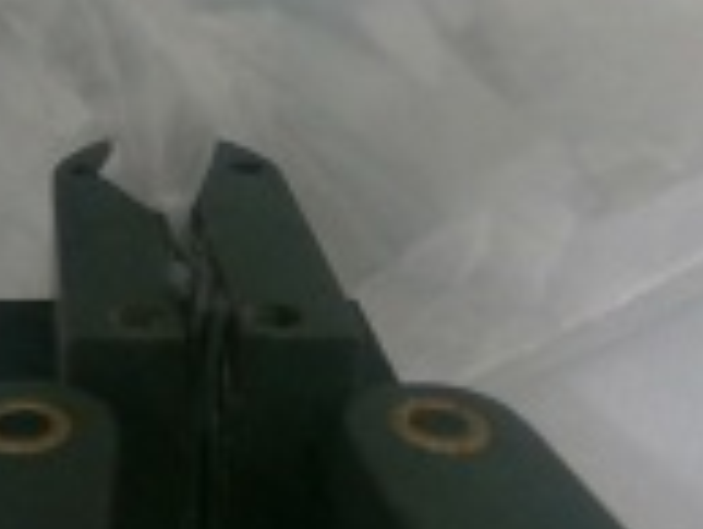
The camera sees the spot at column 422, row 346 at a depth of 95 millimeters.
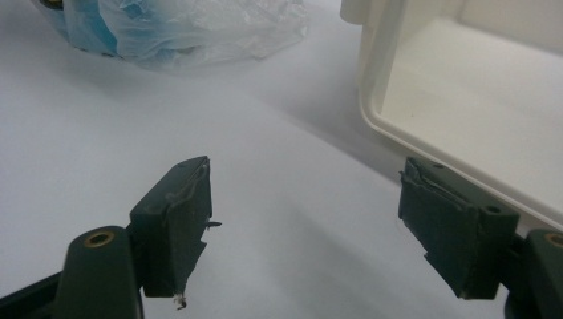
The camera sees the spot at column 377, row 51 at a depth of 130 millimeters.
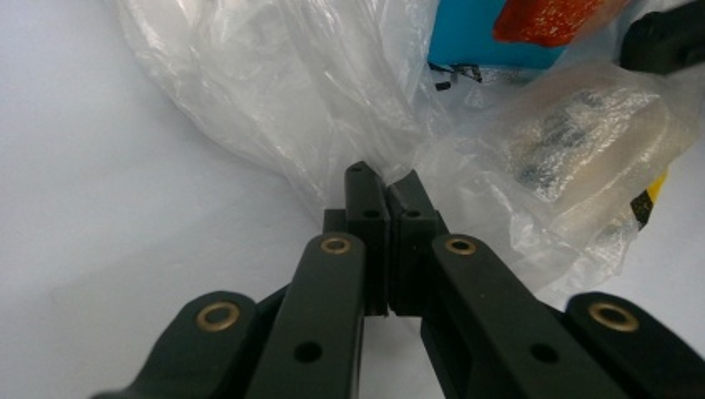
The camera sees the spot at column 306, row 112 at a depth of 110 millimeters.
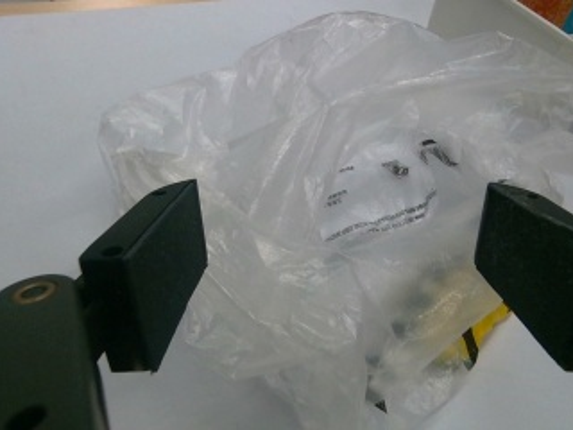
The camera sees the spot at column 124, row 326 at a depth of 76 millimeters.
